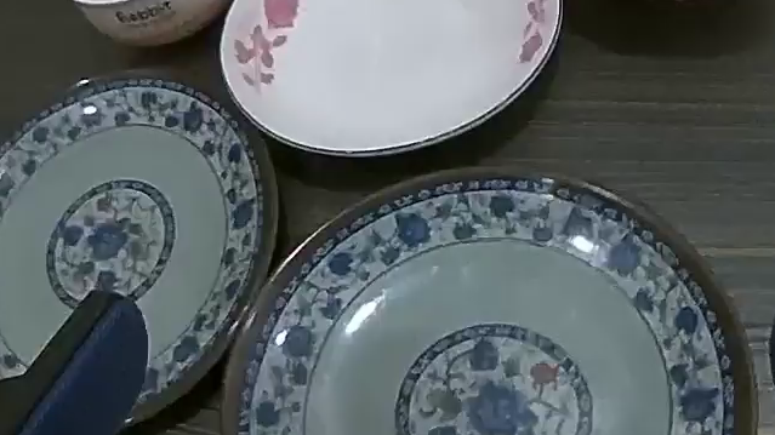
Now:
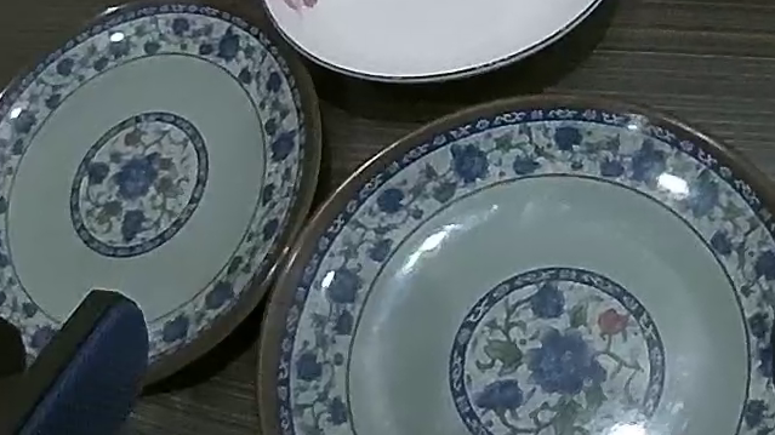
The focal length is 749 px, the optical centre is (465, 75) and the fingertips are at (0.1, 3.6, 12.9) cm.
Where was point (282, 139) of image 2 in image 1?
[242, 207]
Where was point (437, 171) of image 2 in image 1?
[383, 237]
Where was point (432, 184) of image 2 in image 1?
[378, 249]
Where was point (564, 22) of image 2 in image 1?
[501, 97]
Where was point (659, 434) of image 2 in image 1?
out of view
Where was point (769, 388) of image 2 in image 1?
[690, 428]
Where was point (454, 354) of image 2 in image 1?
[399, 403]
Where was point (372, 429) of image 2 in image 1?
out of view
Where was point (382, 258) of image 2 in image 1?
[333, 316]
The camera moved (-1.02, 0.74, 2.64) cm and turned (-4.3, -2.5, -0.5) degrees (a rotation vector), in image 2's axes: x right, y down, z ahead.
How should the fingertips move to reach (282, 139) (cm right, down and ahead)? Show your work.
Match in image 1: (242, 207)
Lens distortion: small
With the camera's turn undone = (242, 207) rotated by (4.3, 2.5, 0.5) degrees = (278, 147)
Shift in y = 147 - 139 = 8 px, too small to triangulate
Depth ~ 29.6 cm
Right of the camera ~ -7.4 cm
Down from the camera ~ 2.6 cm
Offset = (right, down, depth) - fingertips = (-7.4, 2.6, 29.6) - (0.1, 3.6, 12.9) = (-7.5, -1.0, 16.7) cm
Would the fingertips close on that exact spot? no
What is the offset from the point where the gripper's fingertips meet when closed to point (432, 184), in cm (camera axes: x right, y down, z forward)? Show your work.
Match in image 1: (378, 249)
Lens distortion: too large to triangulate
Depth ~ 27.3 cm
Right of the camera = (x - centre x) * depth / focal length = (432 - 465) * 27.3 / 749 = -1.2 cm
Down from the camera = (y - centre y) * depth / focal length = (184 - 75) * 27.3 / 749 = 4.0 cm
Offset = (right, down, depth) - fingertips = (-1.2, 4.0, 27.3) - (0.1, 3.6, 12.9) = (-1.3, 0.4, 14.4) cm
Would the fingertips close on that exact spot? no
